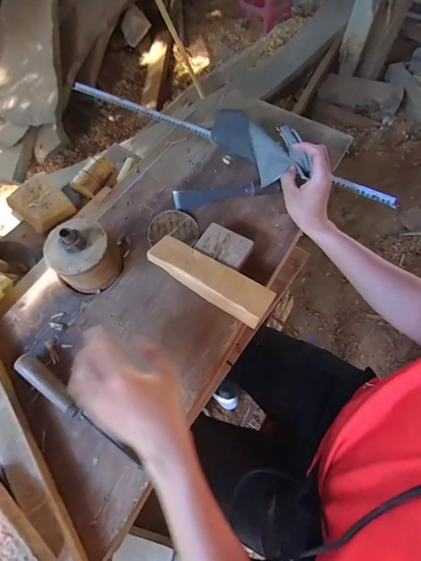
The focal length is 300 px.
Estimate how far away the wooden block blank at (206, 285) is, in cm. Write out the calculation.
Endpoints: (154, 245), (266, 313)
True size: about 21.5 cm
Size in the image = sqrt((266 - 154)^2 + (313 - 245)^2) = 131 px
Depth = focal length * true size / size in the image = 300 * 21.5 / 131 = 49.2 cm
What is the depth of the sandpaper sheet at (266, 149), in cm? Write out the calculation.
Endpoints: (214, 116), (308, 178)
True size: about 20.2 cm
Size in the image = sqrt((308 - 214)^2 + (178 - 116)^2) = 113 px
Depth = focal length * true size / size in the image = 300 * 20.2 / 113 = 53.6 cm
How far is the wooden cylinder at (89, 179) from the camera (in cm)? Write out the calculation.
Endpoints: (108, 159), (78, 193)
True size: about 11.1 cm
Size in the image = sqrt((108 - 78)^2 + (193 - 159)^2) = 45 px
Depth = focal length * true size / size in the image = 300 * 11.1 / 45 = 74.0 cm
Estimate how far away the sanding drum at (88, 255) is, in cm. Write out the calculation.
Endpoints: (55, 227), (112, 284)
True size: about 13.3 cm
Size in the image = sqrt((112 - 55)^2 + (284 - 227)^2) = 81 px
Depth = focal length * true size / size in the image = 300 * 13.3 / 81 = 49.3 cm
